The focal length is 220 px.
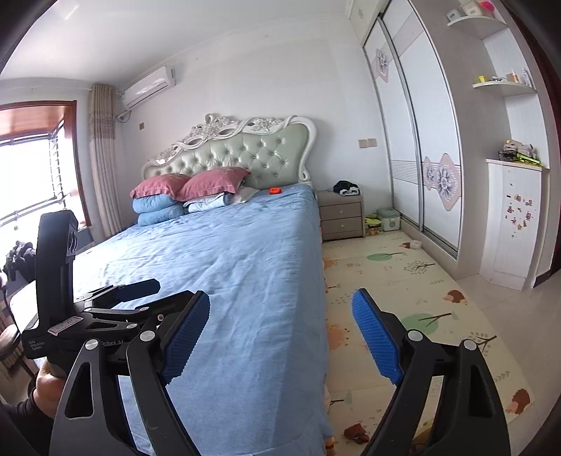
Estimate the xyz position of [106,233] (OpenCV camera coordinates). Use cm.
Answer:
(-209.5, -3.6, 198.4)

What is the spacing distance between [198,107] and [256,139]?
0.862 m

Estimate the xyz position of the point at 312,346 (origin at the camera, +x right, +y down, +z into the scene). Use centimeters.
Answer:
(5.3, 17.8, 31.4)

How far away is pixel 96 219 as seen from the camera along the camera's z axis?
6.190 ft

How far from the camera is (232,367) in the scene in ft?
0.817

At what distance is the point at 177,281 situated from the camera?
21.26 inches

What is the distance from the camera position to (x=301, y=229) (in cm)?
82.7

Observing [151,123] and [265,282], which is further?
[151,123]

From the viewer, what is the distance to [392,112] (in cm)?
154.7

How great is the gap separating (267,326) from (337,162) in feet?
6.716

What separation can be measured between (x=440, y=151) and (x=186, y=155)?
243.0 centimetres

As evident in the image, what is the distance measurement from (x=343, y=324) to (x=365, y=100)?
2.107 metres

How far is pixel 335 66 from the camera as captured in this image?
1.701 m

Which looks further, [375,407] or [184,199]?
[184,199]

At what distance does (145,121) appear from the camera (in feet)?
7.061

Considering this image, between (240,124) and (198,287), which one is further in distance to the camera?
(240,124)

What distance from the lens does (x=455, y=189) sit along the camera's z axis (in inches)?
37.92
